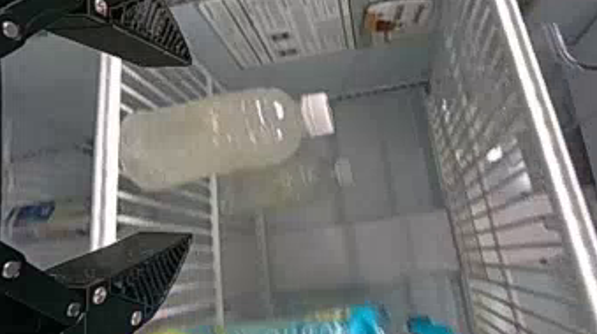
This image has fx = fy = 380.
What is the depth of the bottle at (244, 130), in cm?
27.5
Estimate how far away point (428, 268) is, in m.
0.522
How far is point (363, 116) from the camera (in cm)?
61.0
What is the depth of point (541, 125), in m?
0.221
